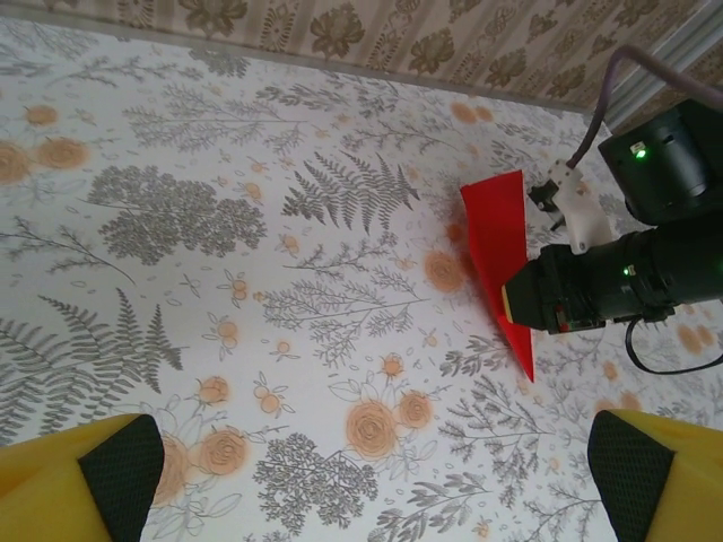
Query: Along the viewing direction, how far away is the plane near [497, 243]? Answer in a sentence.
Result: Along the camera's viewing axis, the plane near [497, 243] is 43.1 centimeters out.
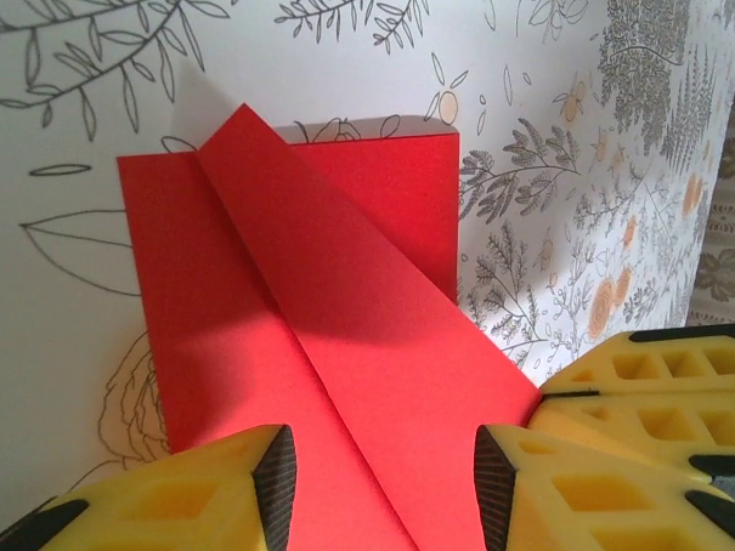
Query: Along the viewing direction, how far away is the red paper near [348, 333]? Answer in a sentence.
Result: Along the camera's viewing axis, the red paper near [348, 333] is 10.7 centimeters out.
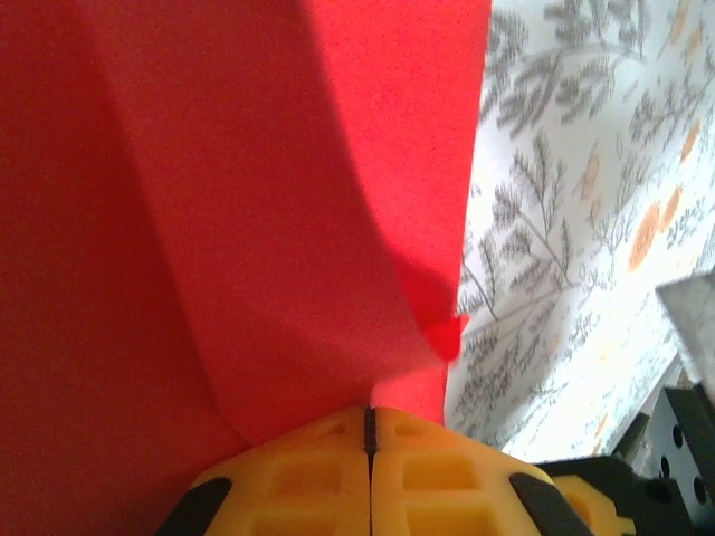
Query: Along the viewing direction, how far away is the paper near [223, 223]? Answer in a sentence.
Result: Along the camera's viewing axis, the paper near [223, 223] is 5.8 centimeters out.
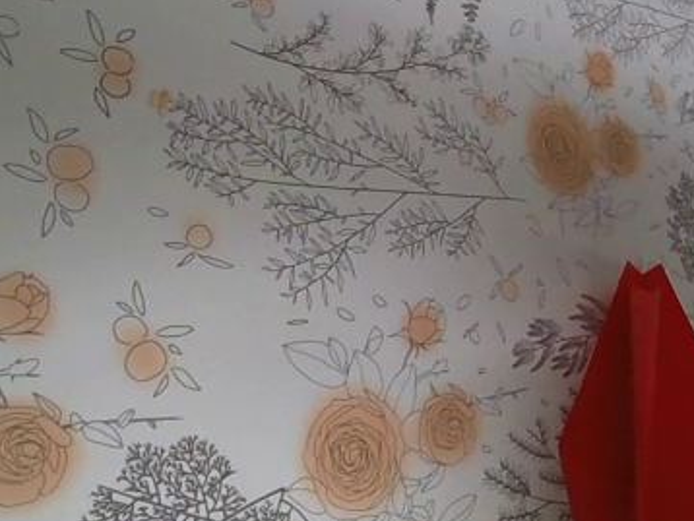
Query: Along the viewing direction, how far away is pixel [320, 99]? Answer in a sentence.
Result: Along the camera's viewing axis, pixel [320, 99] is 27.6 centimeters out.
